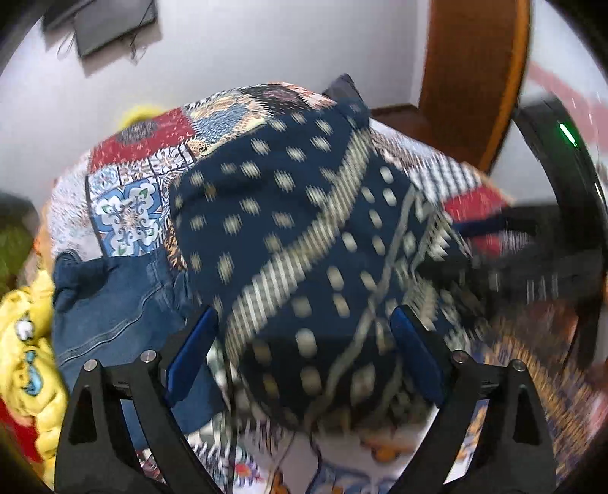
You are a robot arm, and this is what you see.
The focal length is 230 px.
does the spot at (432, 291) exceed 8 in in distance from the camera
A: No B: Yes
A: No
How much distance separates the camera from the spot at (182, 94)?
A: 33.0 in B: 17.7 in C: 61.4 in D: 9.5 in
A: 33.0 in
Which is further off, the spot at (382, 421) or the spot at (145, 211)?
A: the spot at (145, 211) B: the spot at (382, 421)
A: the spot at (145, 211)
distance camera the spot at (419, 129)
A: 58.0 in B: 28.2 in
A: 58.0 in
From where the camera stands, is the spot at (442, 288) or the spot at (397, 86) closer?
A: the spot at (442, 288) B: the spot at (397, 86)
A: the spot at (442, 288)
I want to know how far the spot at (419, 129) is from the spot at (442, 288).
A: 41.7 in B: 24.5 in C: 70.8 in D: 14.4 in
C: 70.8 in
